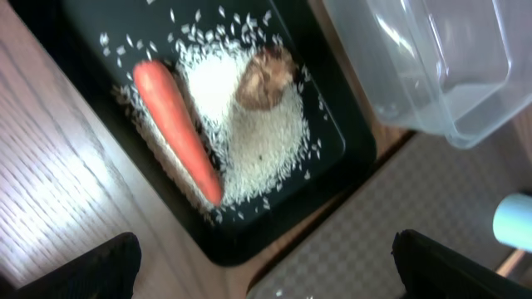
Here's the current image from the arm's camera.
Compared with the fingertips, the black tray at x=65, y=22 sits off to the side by 158mm to the left.
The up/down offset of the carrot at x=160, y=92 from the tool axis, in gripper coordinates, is 21mm up.
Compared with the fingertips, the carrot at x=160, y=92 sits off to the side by 83mm to the left.
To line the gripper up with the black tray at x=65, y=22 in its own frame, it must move 70mm up.
